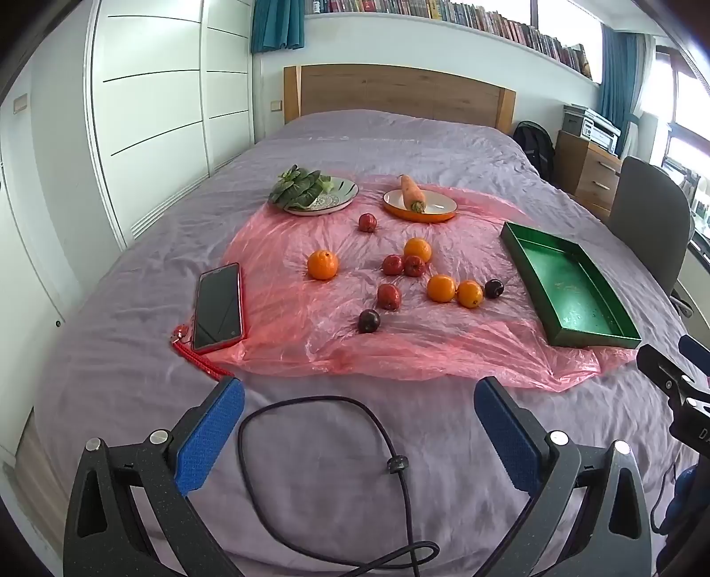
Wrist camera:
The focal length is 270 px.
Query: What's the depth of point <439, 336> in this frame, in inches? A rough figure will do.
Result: 12 in.
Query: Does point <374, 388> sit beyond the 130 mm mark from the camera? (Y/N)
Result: Y.
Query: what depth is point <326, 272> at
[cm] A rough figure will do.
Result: 38 cm.
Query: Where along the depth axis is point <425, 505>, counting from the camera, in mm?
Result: 178 mm.
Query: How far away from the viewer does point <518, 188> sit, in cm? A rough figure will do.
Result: 82 cm.
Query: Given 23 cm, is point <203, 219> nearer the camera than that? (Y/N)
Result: N.
